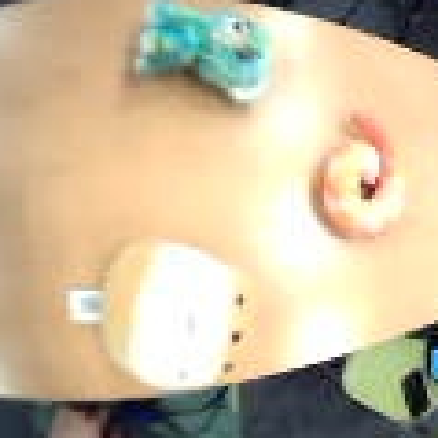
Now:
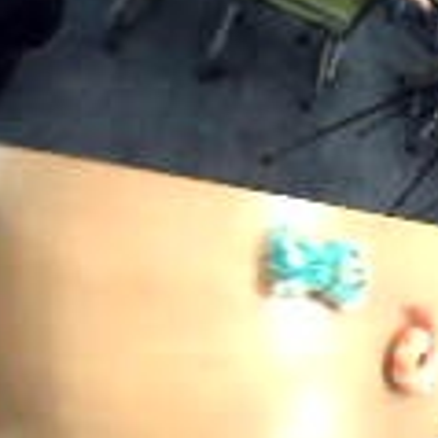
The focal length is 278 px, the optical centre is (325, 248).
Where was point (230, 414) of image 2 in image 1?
[83, 233]
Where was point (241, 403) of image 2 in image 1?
[96, 218]
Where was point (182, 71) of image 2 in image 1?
out of view
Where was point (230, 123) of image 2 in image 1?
hidden
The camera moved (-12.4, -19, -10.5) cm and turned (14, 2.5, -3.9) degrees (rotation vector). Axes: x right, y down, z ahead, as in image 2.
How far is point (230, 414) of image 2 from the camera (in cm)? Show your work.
In image 1: (83, 233)
Lens distortion: too large to triangulate
Depth ≈ 30.7 cm
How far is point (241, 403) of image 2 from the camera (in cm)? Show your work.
In image 1: (96, 218)
Lens distortion: too large to triangulate
Depth ≈ 31.8 cm
